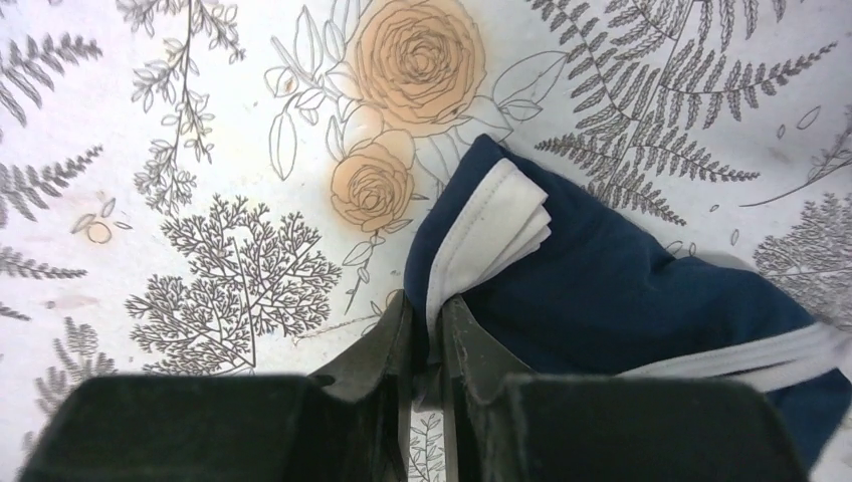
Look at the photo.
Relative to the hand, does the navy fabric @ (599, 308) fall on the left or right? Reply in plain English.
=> From the hand's current position, the navy fabric @ (599, 308) is to the right.
